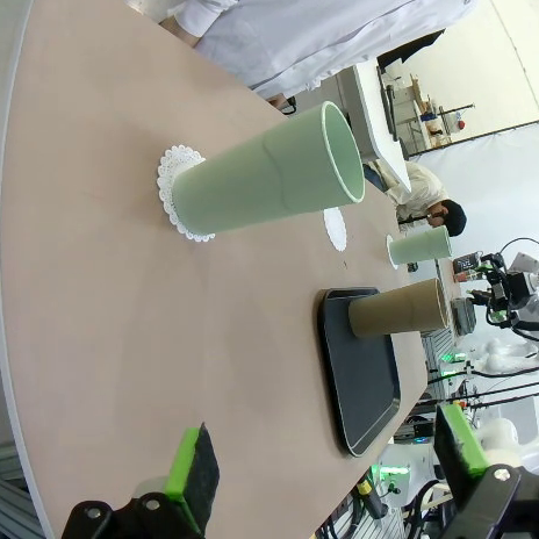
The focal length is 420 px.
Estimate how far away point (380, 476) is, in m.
1.044
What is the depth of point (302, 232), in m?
0.618
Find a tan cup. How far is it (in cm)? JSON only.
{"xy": [412, 307], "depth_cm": 66.0}
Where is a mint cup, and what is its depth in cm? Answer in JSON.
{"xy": [299, 167], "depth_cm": 30.7}
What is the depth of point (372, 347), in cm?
78.5
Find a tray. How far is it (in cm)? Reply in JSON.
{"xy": [361, 371], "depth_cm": 70.6}
